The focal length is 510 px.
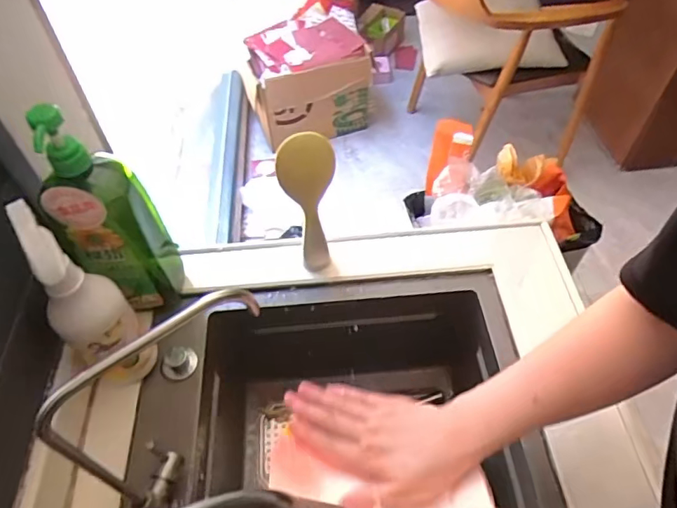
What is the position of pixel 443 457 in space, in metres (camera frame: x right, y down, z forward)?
(0.091, 0.177, 0.441)

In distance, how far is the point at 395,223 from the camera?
1.98 meters

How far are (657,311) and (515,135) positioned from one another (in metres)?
1.90

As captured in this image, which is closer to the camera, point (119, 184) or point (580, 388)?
point (580, 388)

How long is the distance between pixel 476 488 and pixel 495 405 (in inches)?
2.81

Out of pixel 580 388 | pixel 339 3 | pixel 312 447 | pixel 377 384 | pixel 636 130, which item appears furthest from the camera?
pixel 339 3

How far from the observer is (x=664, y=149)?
203.9 centimetres

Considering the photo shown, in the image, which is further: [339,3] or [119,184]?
[339,3]

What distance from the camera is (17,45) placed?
0.58 meters

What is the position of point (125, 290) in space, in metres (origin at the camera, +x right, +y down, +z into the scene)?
(-0.255, 0.043, 0.605)

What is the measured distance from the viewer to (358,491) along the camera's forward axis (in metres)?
0.46

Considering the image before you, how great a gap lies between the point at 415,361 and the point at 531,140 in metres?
1.72

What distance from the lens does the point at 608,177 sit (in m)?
1.84

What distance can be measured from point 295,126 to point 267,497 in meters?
1.80

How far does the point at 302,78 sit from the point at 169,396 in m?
1.43

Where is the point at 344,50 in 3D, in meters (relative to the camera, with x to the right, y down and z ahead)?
(0.022, -0.746, 1.863)

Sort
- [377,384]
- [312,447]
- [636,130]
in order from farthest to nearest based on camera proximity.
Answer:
1. [636,130]
2. [377,384]
3. [312,447]

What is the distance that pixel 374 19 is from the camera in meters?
2.39

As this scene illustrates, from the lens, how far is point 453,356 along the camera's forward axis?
769 millimetres

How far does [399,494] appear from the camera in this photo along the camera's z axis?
17.49 inches

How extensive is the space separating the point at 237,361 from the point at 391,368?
24.0 cm

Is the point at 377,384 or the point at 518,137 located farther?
the point at 518,137

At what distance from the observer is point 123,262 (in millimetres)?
563
